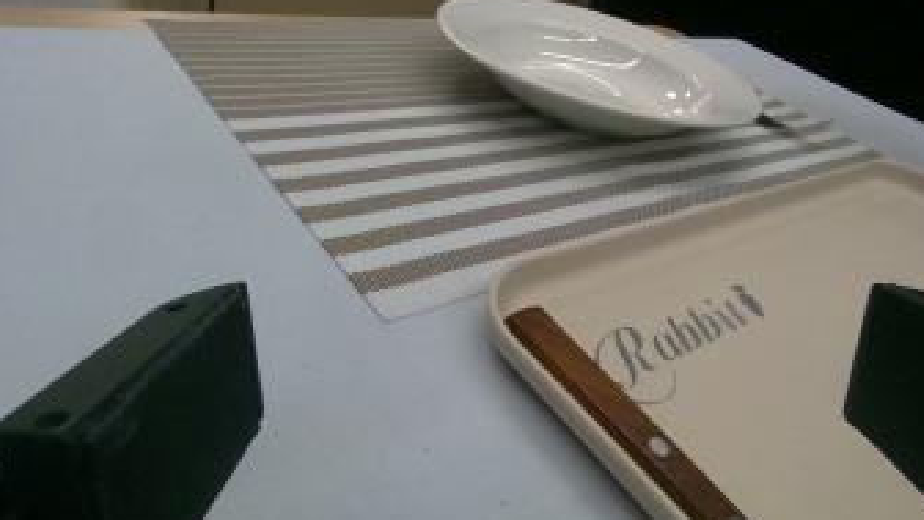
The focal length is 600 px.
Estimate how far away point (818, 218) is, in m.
0.336
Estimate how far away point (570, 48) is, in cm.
44.7
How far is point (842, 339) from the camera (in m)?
0.247
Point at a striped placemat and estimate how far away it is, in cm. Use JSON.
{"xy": [435, 182], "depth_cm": 27.8}
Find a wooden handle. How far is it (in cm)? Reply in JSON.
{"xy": [532, 326], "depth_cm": 19.1}
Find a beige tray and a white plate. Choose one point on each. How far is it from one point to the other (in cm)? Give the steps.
Beige tray: at (757, 268), depth ≈ 27.7 cm
White plate: at (617, 81), depth ≈ 43.9 cm
Offset across the image ≈ 14.8 cm
Depth offset = 43.9 - 27.7 = 16.2 cm
Total distance = sqrt(offset across the image^2 + depth offset^2) = sqrt(14.8^2 + 16.2^2) = 21.9 cm
